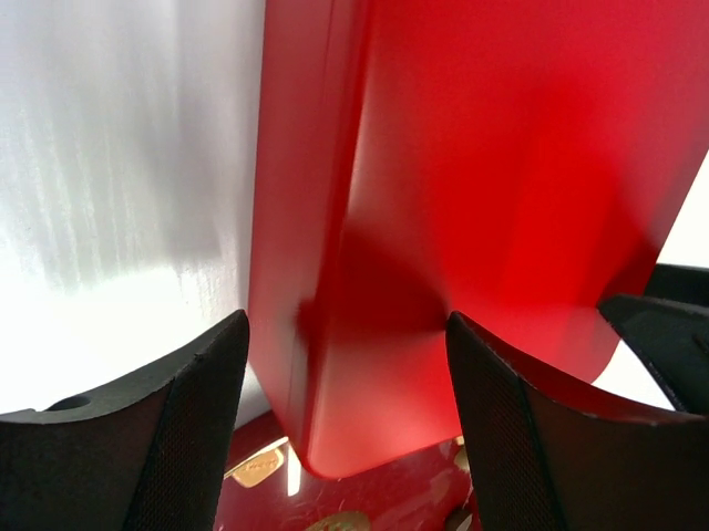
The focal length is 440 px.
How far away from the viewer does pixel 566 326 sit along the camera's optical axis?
0.625ft

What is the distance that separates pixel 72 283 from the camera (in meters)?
0.148

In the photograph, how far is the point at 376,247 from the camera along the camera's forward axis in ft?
0.392

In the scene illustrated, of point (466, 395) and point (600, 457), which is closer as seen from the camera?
point (600, 457)

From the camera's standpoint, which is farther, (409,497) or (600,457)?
(409,497)

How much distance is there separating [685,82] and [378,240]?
133 millimetres

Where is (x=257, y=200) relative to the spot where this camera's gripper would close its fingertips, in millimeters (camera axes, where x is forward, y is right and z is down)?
(12, -33, -43)

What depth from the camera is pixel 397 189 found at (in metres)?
0.115

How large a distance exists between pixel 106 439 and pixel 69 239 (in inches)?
4.14

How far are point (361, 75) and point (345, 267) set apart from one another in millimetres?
48

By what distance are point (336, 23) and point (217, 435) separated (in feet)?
0.343

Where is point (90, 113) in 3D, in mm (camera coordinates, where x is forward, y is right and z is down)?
(130, -80, -47)

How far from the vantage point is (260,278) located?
164mm

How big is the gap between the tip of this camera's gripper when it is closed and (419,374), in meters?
0.032

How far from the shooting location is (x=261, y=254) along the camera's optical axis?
0.160 m

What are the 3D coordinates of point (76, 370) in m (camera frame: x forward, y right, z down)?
(0.161, -0.104, 0.038)

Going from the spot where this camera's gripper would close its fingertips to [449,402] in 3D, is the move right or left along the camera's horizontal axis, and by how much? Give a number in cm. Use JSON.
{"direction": "right", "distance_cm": 4.0}

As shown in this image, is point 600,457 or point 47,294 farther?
point 47,294

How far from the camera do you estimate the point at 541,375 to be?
0.089 meters

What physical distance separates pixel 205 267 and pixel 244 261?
0.015 meters

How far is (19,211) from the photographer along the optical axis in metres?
0.131

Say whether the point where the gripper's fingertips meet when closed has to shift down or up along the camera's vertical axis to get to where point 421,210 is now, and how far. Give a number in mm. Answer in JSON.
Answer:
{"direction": "up", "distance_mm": 34}

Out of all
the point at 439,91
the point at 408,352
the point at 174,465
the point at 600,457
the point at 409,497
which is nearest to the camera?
the point at 600,457

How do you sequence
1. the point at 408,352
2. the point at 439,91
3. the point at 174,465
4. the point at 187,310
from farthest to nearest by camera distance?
the point at 187,310 → the point at 408,352 → the point at 439,91 → the point at 174,465

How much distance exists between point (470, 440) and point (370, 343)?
0.130ft

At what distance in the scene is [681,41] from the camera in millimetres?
145

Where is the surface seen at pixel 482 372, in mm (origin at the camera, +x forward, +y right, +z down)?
(106, 31, 25)
